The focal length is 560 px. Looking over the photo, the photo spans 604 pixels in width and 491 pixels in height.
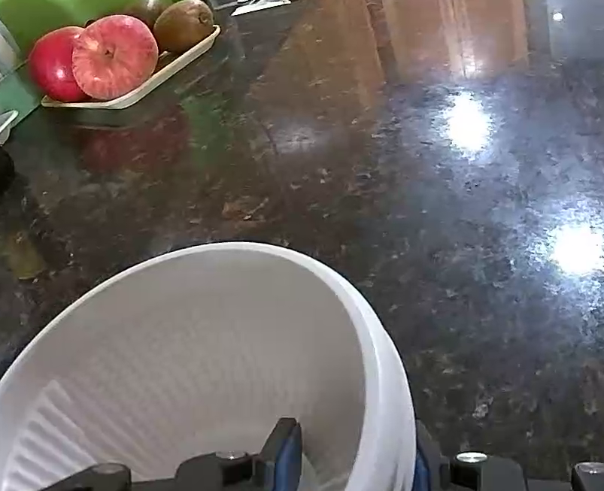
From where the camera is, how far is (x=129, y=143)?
17.36 inches

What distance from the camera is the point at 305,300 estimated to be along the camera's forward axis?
0.484 ft

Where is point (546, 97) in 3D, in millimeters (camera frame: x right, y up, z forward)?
(148, 94, 315)

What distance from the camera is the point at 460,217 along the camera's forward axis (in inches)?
10.21

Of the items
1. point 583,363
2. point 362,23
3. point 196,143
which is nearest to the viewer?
point 583,363

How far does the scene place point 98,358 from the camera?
173mm

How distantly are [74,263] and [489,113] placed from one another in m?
0.272

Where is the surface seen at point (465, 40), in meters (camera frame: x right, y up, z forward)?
(0.123, 0.161, 0.402)

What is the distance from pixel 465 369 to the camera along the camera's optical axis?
198 millimetres

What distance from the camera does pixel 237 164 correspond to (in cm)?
35.8

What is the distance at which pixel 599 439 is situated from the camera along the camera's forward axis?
159mm

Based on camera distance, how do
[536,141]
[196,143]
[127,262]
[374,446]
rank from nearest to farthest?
[374,446] < [536,141] < [127,262] < [196,143]

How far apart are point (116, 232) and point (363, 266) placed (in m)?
0.174

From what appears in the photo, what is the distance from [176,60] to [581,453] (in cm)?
48.6

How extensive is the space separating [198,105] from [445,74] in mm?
202

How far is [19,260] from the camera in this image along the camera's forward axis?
1.207ft

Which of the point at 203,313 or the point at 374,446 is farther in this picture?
the point at 203,313

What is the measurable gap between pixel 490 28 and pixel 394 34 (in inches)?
3.19

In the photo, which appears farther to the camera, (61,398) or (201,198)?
(201,198)

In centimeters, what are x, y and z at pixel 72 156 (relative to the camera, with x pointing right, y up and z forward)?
(-20.5, 8.2, 46.9)

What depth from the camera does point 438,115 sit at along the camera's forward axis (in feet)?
1.086

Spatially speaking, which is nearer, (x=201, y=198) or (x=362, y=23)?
(x=201, y=198)

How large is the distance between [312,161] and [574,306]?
0.181 metres
